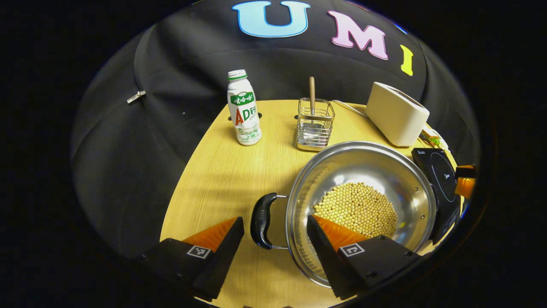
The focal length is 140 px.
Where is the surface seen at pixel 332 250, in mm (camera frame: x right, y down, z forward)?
(41, 78, 72)

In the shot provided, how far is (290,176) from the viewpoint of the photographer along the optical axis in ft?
0.877

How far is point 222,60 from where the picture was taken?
40.4cm

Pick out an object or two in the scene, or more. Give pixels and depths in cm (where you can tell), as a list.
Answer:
- induction cooktop (442, 175)
- wire holder (315, 125)
- drink bottle (243, 109): 25.4 cm
- pot (363, 167): 23.3 cm

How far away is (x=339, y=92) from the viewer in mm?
575

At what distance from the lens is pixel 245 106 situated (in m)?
0.252

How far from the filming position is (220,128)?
0.395m

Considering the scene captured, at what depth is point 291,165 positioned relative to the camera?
28.7cm

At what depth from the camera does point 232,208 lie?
21.3 cm

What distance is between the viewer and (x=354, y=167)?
0.236m

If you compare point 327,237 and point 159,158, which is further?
point 159,158

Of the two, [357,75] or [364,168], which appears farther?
[357,75]

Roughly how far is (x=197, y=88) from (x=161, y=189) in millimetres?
540

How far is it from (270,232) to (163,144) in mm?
598

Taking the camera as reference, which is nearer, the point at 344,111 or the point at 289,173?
the point at 289,173

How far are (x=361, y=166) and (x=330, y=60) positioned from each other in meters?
0.567

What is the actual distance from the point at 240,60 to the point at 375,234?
742 millimetres

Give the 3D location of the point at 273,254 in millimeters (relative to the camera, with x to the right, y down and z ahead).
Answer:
(-4, 164, 157)
